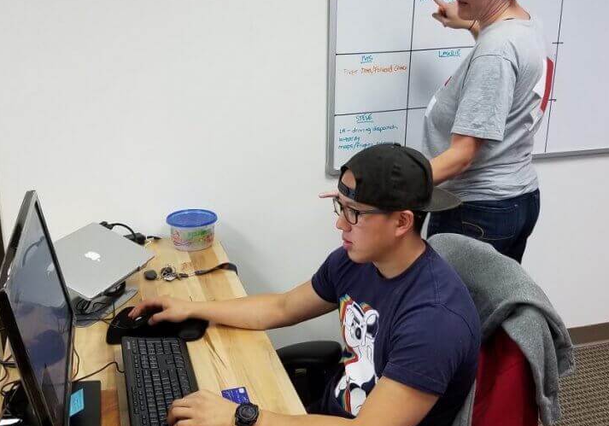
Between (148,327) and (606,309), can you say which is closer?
(148,327)

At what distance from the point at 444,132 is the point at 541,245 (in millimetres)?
1049

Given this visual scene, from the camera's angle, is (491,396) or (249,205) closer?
(491,396)

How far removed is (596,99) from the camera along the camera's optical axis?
2.55 metres

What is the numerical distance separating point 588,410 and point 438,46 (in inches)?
60.0

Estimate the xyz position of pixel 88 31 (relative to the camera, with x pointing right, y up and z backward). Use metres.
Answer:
(-0.67, 0.57, -1.95)

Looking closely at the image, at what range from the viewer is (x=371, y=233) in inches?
48.7

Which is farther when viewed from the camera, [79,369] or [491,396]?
[79,369]

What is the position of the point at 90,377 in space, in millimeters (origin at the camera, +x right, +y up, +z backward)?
(-465, -357, -1404)

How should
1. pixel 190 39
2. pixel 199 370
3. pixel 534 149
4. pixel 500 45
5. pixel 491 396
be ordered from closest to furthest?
pixel 491 396
pixel 199 370
pixel 500 45
pixel 190 39
pixel 534 149

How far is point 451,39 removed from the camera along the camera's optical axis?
2.31m

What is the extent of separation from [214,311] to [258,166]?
79 cm

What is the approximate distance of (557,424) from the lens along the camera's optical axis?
243 cm

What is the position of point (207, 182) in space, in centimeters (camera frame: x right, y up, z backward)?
(-34, 11, -222)

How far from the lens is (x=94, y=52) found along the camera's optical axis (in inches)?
77.8

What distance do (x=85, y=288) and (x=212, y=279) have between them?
1.20 ft

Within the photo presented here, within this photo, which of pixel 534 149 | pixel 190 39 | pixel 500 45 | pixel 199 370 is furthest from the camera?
pixel 534 149

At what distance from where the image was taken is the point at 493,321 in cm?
121

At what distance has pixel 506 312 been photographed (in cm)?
119

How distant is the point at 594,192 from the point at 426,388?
192 centimetres

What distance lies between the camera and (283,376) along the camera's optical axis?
4.57ft

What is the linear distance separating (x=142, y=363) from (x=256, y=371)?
0.25 metres

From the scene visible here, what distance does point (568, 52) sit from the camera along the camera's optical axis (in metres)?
2.45
